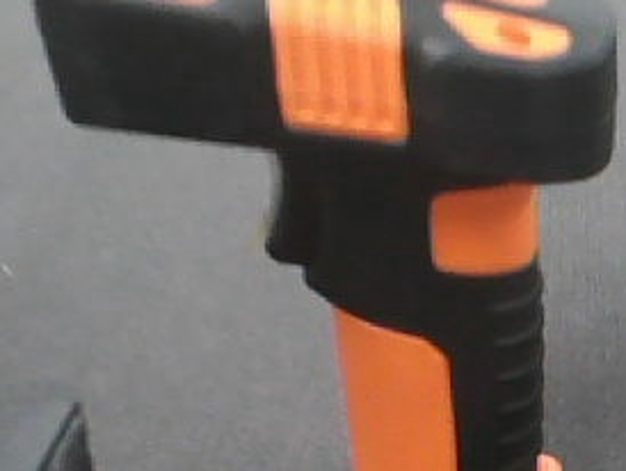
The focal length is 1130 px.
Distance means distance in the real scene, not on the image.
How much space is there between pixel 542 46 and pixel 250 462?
18.0 cm

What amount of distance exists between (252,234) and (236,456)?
0.397ft

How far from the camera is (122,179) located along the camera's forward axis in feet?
1.606

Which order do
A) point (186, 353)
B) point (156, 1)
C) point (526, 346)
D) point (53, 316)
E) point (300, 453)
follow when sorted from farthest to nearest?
1. point (53, 316)
2. point (186, 353)
3. point (300, 453)
4. point (526, 346)
5. point (156, 1)

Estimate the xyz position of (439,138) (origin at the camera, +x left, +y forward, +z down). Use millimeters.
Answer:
(-21, 190, -16)

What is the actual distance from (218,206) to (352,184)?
0.254 meters

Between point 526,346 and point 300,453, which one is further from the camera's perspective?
point 300,453

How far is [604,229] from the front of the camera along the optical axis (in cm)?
40.8

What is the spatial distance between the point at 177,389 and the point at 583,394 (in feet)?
0.410

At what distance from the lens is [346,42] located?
0.594 feet

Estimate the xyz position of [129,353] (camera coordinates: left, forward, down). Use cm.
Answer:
(5.9, 38.4, 3.8)

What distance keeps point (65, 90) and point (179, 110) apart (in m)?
0.018

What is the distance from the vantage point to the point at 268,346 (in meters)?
0.376

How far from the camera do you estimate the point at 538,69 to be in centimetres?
18.6

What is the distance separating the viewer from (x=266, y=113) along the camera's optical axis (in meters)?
0.185

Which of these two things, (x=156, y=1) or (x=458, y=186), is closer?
(x=156, y=1)

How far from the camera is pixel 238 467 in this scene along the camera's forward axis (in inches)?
12.97

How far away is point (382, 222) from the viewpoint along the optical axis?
0.692 ft

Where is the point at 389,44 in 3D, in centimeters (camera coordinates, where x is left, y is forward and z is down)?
(-1.2, 18.2, -3.1)

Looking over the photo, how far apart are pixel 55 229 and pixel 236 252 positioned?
80mm

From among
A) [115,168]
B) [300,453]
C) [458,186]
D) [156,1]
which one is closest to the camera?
[156,1]

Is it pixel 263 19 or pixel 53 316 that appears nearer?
pixel 263 19

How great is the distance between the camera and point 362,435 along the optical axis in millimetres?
248
